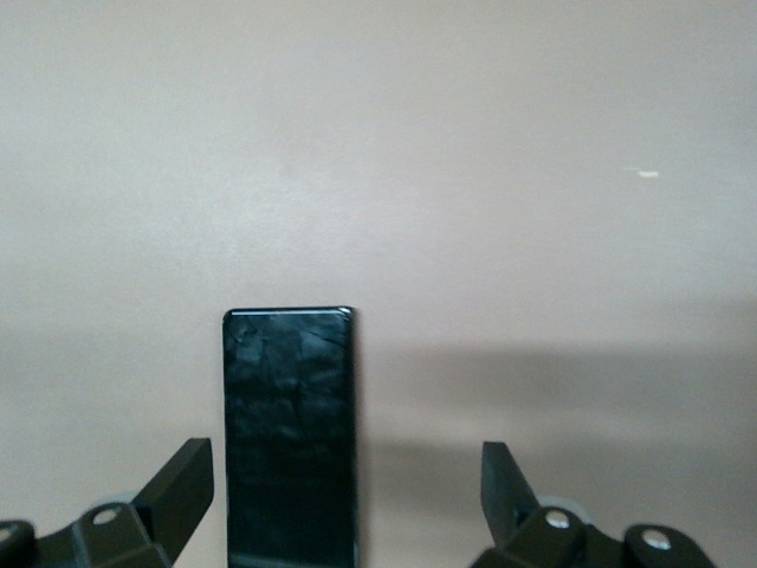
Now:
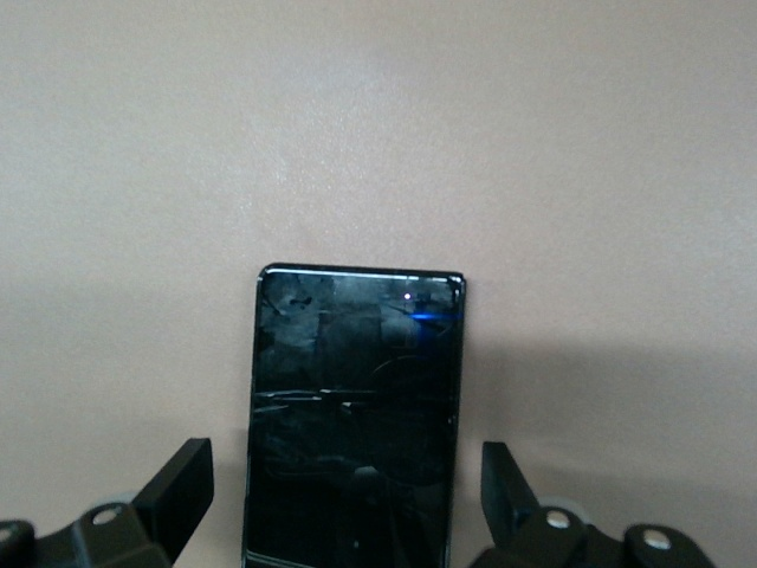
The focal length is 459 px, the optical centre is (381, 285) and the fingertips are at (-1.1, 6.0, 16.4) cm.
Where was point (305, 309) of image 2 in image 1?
[254, 337]
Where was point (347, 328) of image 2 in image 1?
[280, 347]
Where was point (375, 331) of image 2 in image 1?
[298, 348]
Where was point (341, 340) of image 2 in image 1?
[277, 355]
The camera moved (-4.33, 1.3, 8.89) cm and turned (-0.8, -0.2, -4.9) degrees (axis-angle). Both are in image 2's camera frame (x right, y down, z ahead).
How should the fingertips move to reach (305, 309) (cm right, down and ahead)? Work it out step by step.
Same point in image 1: (254, 337)
Lens distortion: small
Corrected for the turn = (254, 337) rotated by (0.8, 0.2, 4.9) degrees = (252, 320)
Parallax in x = 252 - 305 = -53 px
Pixels from centre = 252 - 381 = -129 px
Depth = (focal length · move right - pixels from centre · move ahead) / parallax = (459 · (-4.33) - (-129) · 8.89) / (-53) = (-1987.47 - (-1146.81)) / (-53) = -840.66 / (-53) = 15.9 cm
Right of the camera = (x - centre x) · depth / focal length = (305 - 381) · 15.9 / 459 = -2.6 cm
Down from the camera = (y - centre y) · depth / focal length = (309 - 285) · 15.9 / 459 = 0.8 cm
Offset = (right, down, depth) - fingertips = (-2.6, 0.8, 15.9) - (-1.1, 6.0, 16.4) = (-1.5, -5.2, -0.5) cm
Between the fingers? no
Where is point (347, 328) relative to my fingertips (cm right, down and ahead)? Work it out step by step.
Same point in image 1: (280, 347)
Lens distortion: small
Corrected for the turn = (280, 347) rotated by (0.8, 0.2, 4.9) degrees = (277, 332)
Parallax in x = 277 - 347 = -70 px
Pixels from centre = 277 - 381 = -104 px
Depth = (focal length · move right - pixels from centre · move ahead) / parallax = (459 · (-4.33) - (-104) · 8.89) / (-70) = (-1987.47 - (-924.56)) / (-70) = -1062.91 / (-70) = 15.2 cm
Right of the camera = (x - centre x) · depth / focal length = (347 - 381) · 15.2 / 459 = -1.1 cm
Down from the camera = (y - centre y) · depth / focal length = (328 - 285) · 15.2 / 459 = 1.4 cm
Offset = (right, down, depth) - fingertips = (-1.1, 1.4, 15.2) - (-1.1, 6.0, 16.4) = (0.0, -4.6, -1.2) cm
Between the fingers? no
